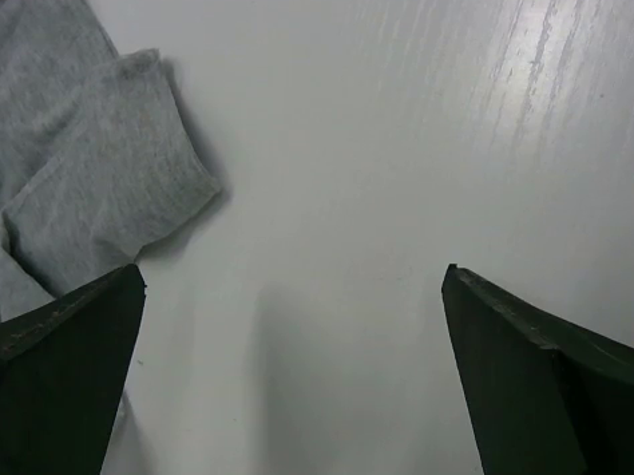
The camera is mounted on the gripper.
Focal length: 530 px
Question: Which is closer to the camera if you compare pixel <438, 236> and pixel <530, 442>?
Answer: Pixel <530, 442> sits closer.

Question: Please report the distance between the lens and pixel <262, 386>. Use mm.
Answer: Close to 202 millimeters.

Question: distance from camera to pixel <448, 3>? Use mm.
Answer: 161 millimeters or so.

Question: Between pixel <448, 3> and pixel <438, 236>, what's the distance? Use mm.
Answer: Roughly 73 millimeters.

